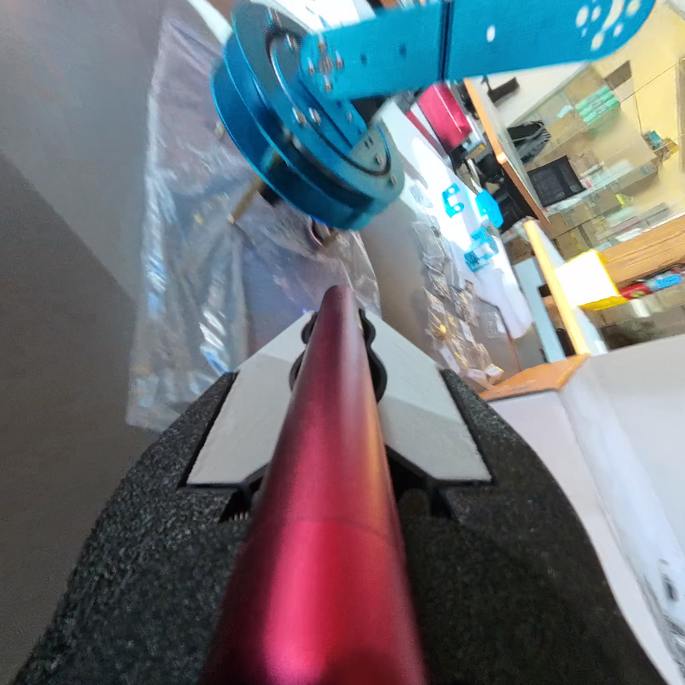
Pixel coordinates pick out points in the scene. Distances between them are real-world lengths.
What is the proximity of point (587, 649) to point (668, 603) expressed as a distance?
51.3cm

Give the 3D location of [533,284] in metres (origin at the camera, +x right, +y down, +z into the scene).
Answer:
(0.817, -0.248, 1.227)

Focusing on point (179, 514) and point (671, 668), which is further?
point (671, 668)

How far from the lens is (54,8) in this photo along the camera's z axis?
0.15 meters

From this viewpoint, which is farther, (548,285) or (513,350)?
(548,285)

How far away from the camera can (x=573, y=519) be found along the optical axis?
56mm

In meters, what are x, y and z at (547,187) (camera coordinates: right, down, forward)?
(1.607, -1.216, 2.249)

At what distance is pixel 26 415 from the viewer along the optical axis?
96 mm

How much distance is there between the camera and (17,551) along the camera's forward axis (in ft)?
0.28

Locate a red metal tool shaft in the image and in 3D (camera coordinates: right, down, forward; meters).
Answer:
(326,482), at (-0.003, 0.024, 0.050)

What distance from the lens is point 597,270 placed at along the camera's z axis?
3.861ft

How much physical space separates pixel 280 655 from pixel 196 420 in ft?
0.18

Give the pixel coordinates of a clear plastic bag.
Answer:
[192,259]

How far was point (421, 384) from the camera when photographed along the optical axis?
0.09 meters

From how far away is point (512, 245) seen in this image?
3.97 meters

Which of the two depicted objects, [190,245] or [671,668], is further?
[671,668]

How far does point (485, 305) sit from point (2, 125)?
492 millimetres

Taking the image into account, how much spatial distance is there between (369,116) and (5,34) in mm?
175

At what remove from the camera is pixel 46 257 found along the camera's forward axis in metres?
0.11
